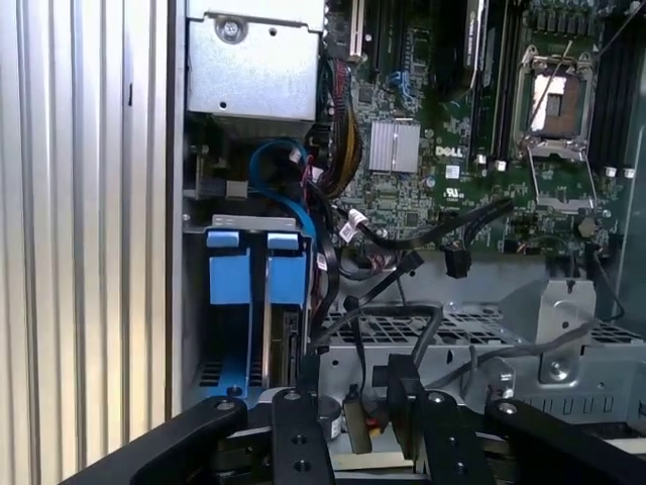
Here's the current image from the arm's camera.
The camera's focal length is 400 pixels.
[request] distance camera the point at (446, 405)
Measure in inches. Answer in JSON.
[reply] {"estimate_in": 4.3}
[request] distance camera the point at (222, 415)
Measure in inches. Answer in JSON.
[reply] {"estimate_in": 4.0}
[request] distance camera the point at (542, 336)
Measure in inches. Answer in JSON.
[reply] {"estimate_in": 12.2}
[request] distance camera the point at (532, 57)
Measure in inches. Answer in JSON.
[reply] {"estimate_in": 14.2}
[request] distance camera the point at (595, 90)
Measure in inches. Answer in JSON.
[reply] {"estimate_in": 14.7}
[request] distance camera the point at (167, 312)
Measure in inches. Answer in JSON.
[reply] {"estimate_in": 7.9}
